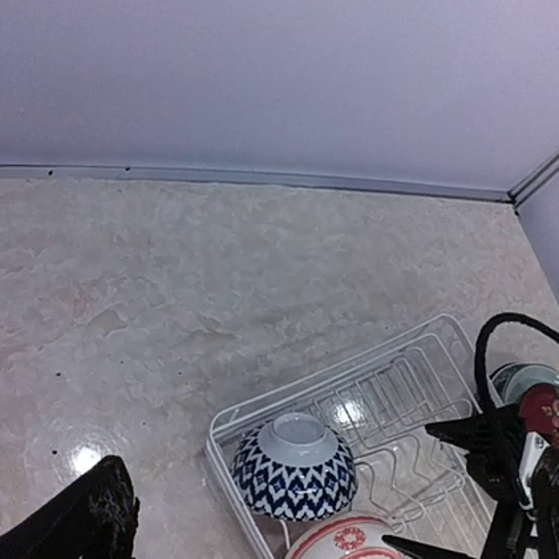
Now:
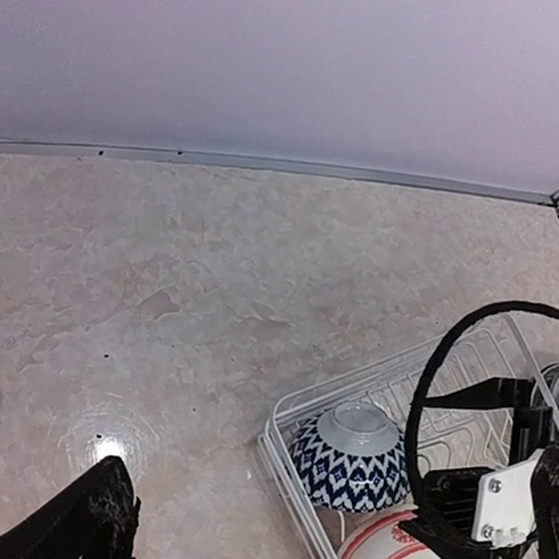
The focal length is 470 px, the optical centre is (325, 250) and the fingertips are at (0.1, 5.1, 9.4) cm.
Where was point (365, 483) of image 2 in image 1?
[304, 493]
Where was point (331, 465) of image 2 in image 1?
[270, 476]
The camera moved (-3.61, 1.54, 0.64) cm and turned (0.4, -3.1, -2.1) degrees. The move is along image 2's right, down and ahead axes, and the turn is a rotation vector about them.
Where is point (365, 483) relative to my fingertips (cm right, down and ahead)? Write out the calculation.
In image 1: (304, 493)
Lens distortion: too large to triangulate
Depth by eye ≈ 32.9 cm
Right of the camera ≈ 3.1 cm
Down from the camera ≈ 17.9 cm
From the fingertips = (right, down, depth) − fingertips = (3.1, 17.9, 32.9) − (0.1, 5.1, 9.4) = (3.0, 12.8, 23.5) cm
Would closing now pinch that exact spot? no
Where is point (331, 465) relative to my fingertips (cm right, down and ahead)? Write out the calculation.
In image 1: (270, 476)
Lens distortion: too large to triangulate
Depth by eye ≈ 33.6 cm
Right of the camera ≈ 0.5 cm
Down from the camera ≈ 16.5 cm
From the fingertips = (right, down, depth) − fingertips = (0.5, 16.5, 33.6) − (0.1, 5.1, 9.4) = (0.4, 11.4, 24.2) cm
Would closing now pinch that exact spot? no
